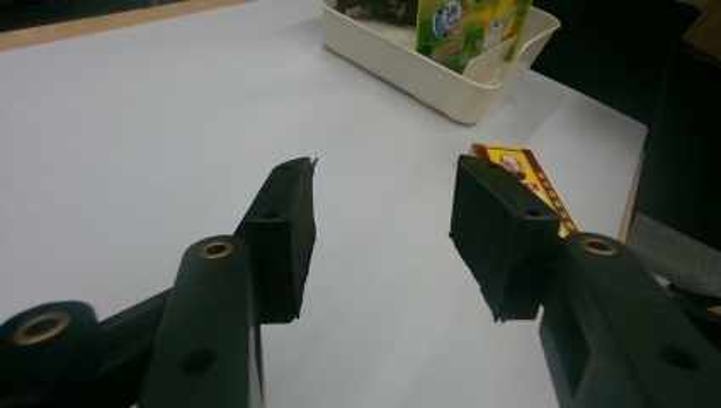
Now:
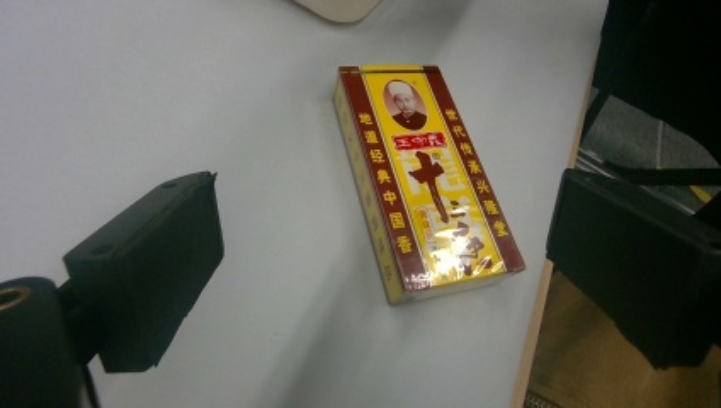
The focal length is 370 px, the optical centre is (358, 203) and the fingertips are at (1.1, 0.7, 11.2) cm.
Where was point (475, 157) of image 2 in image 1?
[557, 199]
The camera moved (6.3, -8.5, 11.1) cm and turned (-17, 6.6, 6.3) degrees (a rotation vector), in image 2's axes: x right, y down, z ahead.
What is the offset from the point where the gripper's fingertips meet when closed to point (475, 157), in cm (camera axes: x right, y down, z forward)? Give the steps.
In image 1: (557, 199)
Lens distortion: small
Without the rotation = (557, 199) rotated by (17, -6.6, -6.3) degrees = (507, 69)
Parallax in y = 69 - 157 = -88 px
Pixels from centre = 69 - 203 = -134 px
Depth = (focal length * move down - pixels from centre * move ahead) / parallax = (370 * (-8.5) - (-134) * 11.1) / (-88) = (-3145 - (-1487.4)) / (-88) = -1657.6 / (-88) = 18.8 cm
Right of the camera = (x - centre x) * depth / focal length = (475 - 358) * 18.8 / 370 = 5.9 cm
Down from the camera = (y - centre y) * depth / focal length = (157 - 203) * 18.8 / 370 = -2.3 cm
From the fingertips = (right, down, depth) - fingertips = (5.9, -2.3, 18.8) - (1.1, 0.7, 11.2) = (4.8, -3.0, 7.6) cm
Would the fingertips close on that exact spot? no
